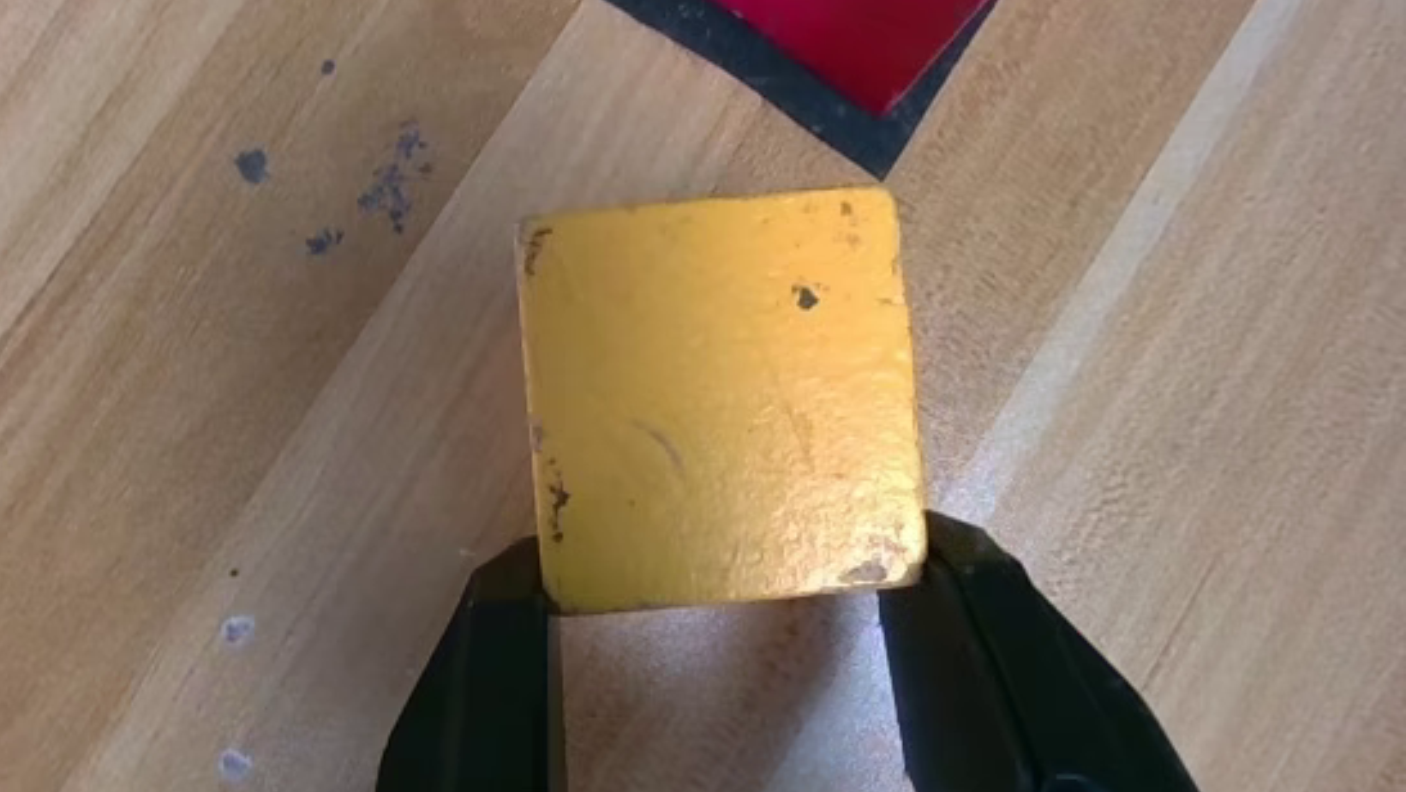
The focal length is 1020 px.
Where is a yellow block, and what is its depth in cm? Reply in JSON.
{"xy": [718, 343], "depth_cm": 9.8}
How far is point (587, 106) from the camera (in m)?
0.141
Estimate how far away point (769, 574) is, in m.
0.098
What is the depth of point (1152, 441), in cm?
14.4
